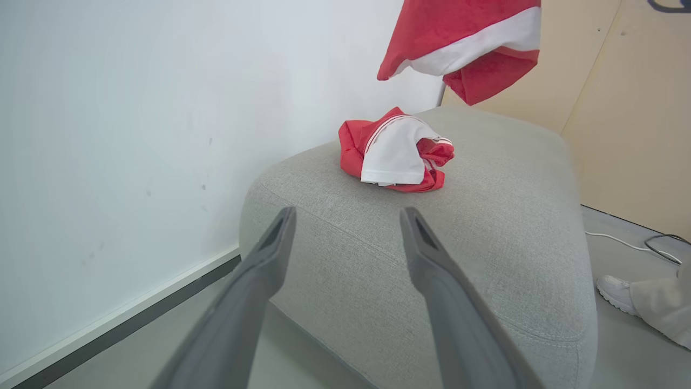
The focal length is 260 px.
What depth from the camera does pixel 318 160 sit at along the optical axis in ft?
1.56

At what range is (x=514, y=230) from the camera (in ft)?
1.18

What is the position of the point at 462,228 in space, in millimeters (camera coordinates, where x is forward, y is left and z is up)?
(353, -156, -31)

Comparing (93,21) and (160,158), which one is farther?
(160,158)

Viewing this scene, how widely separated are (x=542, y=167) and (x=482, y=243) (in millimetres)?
353

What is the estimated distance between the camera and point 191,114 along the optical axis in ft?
1.44

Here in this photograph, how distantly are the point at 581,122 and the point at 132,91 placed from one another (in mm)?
1629

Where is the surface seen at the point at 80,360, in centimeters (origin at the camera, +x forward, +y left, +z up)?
(41.9, 46.7, -27.0)

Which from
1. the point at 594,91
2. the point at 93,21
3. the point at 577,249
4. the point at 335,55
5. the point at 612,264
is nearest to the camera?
the point at 93,21

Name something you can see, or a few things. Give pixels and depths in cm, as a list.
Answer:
- red garment (464,43): 19.0 cm
- seat (485,227): 35.8 cm
- jersey (397,154): 36.7 cm

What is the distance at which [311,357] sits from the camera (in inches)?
19.99

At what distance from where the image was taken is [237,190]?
58.1 cm

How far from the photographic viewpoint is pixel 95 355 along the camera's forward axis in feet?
1.44

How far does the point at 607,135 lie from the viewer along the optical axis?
3.692 ft

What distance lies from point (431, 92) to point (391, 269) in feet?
3.91

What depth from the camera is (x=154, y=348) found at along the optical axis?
0.47 meters

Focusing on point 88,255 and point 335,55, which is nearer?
point 88,255

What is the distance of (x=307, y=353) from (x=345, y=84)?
682 millimetres
